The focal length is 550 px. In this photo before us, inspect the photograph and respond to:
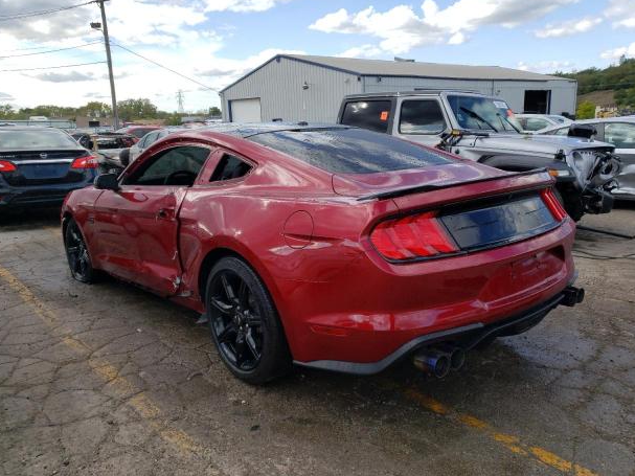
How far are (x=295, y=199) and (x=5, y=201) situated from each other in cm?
703

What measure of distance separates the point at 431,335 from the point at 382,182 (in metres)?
0.85

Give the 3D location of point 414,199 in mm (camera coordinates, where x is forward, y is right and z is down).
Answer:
(2572, 454, -181)

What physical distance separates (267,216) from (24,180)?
22.5 feet

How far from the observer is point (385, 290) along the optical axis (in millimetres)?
2461

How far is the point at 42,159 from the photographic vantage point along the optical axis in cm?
844

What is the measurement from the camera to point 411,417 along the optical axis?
2.91m

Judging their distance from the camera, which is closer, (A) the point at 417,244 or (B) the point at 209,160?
(A) the point at 417,244

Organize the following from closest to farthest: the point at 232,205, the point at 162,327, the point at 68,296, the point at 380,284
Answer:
1. the point at 380,284
2. the point at 232,205
3. the point at 162,327
4. the point at 68,296

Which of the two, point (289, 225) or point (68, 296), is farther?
point (68, 296)

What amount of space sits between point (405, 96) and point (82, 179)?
5227 millimetres

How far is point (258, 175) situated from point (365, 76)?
2155cm

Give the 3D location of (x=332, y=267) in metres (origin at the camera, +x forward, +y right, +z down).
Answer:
(2.58, 0.07, 0.14)

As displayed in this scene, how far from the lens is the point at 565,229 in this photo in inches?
127

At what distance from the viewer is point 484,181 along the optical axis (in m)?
2.85

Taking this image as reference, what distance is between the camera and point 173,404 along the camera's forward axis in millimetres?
3074

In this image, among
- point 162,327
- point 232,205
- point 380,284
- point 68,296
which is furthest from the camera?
point 68,296

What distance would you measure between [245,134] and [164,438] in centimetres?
192

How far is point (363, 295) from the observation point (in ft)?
8.24

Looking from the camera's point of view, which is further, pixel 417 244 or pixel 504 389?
pixel 504 389

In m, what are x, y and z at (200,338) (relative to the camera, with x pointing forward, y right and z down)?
(4.01, -0.86, 0.74)

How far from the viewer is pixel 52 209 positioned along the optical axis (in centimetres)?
1037

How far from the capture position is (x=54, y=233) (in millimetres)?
8164
